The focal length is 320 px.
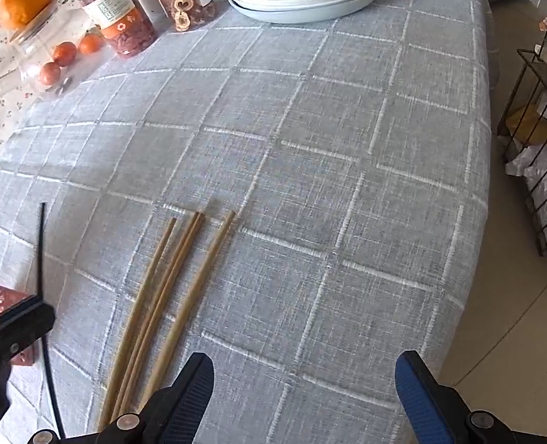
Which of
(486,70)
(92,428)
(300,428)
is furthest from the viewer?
(486,70)

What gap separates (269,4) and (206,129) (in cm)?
14.2

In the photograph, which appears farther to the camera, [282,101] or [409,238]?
[282,101]

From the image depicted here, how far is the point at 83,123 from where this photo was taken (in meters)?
0.31

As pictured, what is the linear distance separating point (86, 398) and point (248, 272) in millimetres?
167

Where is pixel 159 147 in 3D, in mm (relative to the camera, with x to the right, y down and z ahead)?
(-98, -66, 261)

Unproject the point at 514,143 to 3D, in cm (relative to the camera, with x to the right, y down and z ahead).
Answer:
(35.2, -13.5, 37.6)

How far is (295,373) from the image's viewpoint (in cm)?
17.0

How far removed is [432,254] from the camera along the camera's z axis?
17.9 centimetres

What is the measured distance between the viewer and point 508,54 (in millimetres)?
535

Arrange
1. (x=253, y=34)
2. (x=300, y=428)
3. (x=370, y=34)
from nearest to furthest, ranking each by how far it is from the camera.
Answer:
(x=300, y=428)
(x=370, y=34)
(x=253, y=34)

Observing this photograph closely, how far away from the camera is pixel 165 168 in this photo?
9.85 inches

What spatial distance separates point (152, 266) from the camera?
215mm

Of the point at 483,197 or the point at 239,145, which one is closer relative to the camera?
the point at 483,197

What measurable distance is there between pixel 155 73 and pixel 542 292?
602mm

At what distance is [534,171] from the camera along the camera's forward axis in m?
0.33

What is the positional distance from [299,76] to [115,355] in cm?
26.3

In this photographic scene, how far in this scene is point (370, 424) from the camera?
14.9cm

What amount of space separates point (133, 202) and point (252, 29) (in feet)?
0.71

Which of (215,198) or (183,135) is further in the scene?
(183,135)

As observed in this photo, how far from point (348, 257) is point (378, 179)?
0.188 feet

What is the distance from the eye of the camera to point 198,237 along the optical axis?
21.9 centimetres

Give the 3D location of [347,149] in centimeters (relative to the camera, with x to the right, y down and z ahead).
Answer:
(5.1, -5.2, 21.9)
